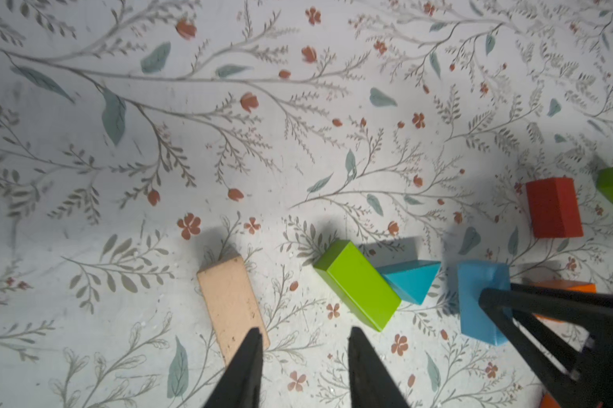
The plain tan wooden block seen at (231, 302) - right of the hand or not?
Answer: no
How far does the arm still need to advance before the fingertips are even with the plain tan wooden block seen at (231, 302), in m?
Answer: 0.056
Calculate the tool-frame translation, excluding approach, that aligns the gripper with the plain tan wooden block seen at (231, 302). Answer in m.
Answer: left by 0.045; down by 0.044
